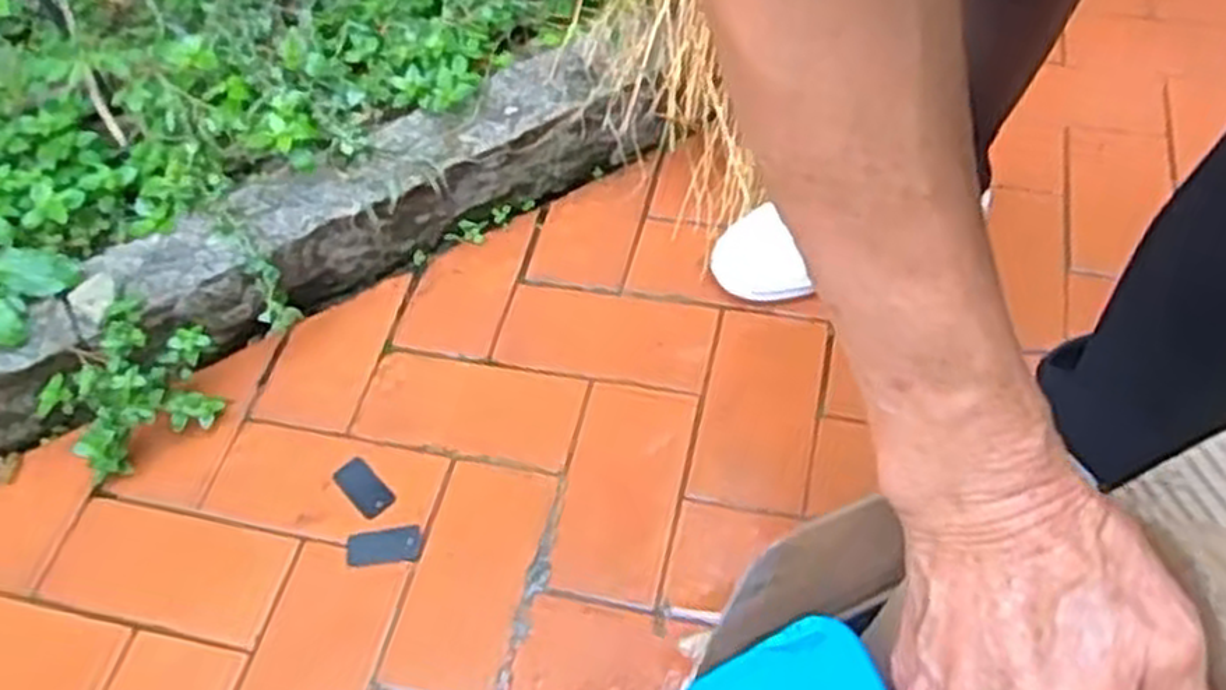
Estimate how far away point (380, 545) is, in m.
0.843
